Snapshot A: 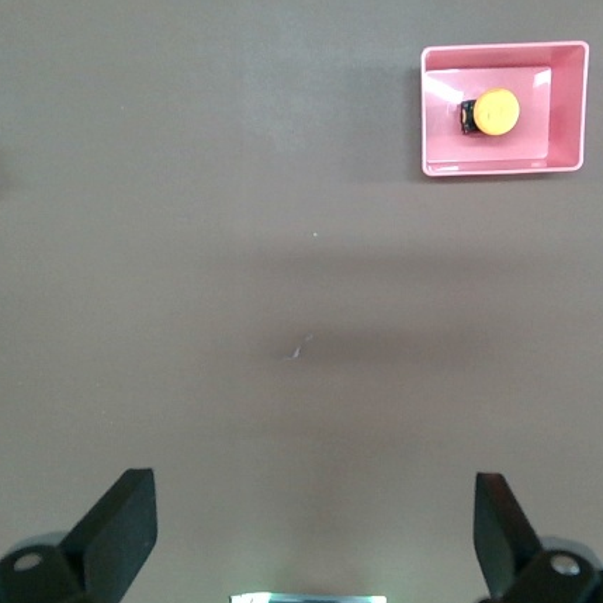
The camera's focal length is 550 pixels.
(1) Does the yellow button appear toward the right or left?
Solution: right
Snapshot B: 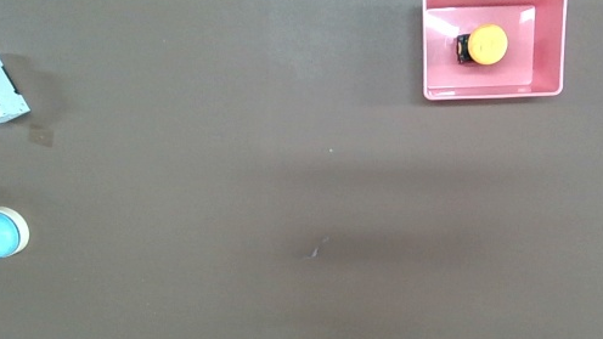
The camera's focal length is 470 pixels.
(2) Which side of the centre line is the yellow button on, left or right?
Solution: right
